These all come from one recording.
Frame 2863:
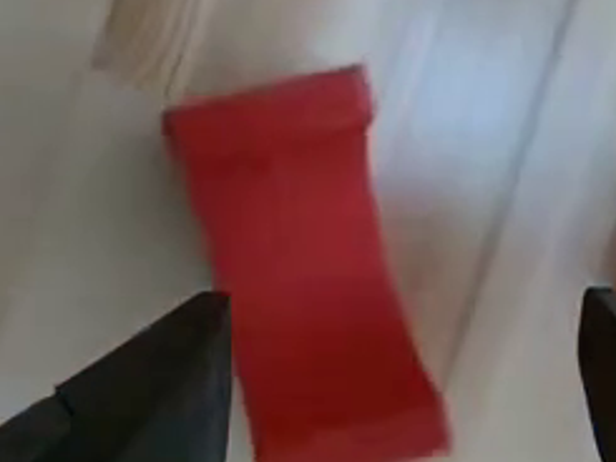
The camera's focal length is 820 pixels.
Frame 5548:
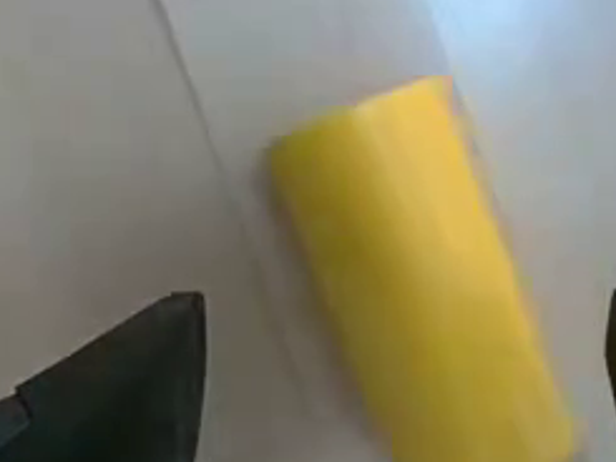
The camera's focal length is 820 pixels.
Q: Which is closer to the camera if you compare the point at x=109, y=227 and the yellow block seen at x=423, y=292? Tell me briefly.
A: The nearer one is the yellow block seen at x=423, y=292.
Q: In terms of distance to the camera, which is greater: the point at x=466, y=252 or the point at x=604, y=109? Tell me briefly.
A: the point at x=604, y=109
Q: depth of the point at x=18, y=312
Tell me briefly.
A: Maybe 14.7 cm.
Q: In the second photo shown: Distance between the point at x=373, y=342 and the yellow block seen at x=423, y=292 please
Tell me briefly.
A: Approximately 1.2 cm.
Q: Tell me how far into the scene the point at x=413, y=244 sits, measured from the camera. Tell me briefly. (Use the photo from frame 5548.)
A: The camera is 11.8 cm from the point at x=413, y=244.
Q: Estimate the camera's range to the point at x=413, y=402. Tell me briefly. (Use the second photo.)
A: I'd estimate 12.4 cm.
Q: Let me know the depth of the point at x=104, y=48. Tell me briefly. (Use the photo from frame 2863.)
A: Close to 13.7 cm.
